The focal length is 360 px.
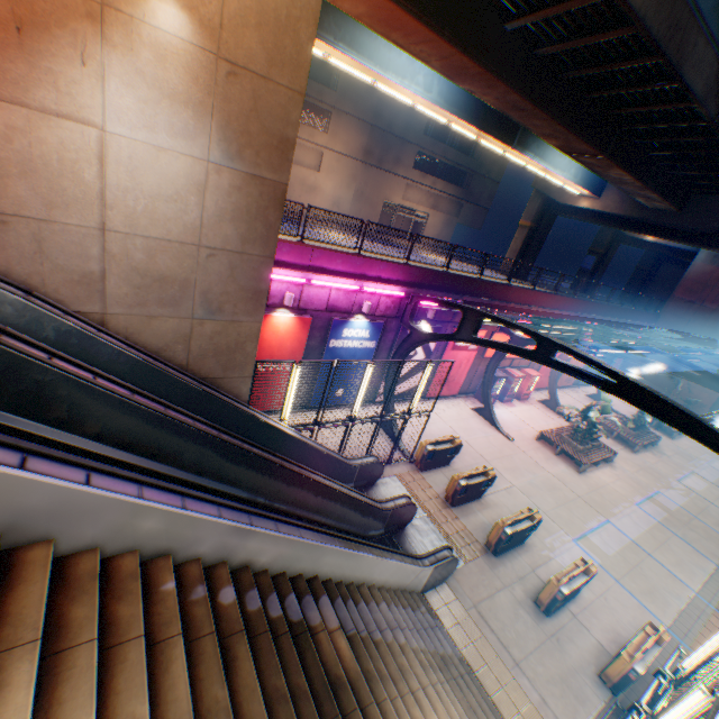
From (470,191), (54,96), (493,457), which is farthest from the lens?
(470,191)

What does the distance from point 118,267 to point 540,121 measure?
54.2ft

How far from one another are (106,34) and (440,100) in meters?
16.3

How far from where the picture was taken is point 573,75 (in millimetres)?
13070

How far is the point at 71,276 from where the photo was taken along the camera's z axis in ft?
20.2

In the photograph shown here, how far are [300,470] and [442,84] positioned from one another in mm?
18425

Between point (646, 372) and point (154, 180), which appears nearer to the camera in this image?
point (154, 180)

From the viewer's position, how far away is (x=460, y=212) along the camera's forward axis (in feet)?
137

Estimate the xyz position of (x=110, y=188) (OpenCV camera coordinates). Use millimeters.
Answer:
(-4045, -2785, 5844)

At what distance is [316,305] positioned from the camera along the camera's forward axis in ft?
45.3

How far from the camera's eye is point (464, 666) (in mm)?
8445

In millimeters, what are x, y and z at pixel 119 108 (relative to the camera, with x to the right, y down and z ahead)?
(-3630, -3800, 5441)

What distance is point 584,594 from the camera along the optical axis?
11578 mm

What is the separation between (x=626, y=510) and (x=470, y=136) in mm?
20637

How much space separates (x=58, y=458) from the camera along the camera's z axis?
11.4 feet

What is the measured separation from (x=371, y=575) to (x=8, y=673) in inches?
248

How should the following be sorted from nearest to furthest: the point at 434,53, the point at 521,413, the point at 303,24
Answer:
the point at 303,24, the point at 434,53, the point at 521,413

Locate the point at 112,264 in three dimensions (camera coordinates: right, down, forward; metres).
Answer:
(-4.37, -1.68, 6.37)

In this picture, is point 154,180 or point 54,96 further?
point 154,180

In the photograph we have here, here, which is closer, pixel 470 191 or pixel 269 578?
pixel 269 578

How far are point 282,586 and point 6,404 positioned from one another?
4.55m

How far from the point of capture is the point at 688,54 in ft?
36.7

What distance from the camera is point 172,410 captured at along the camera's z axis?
5.96 meters
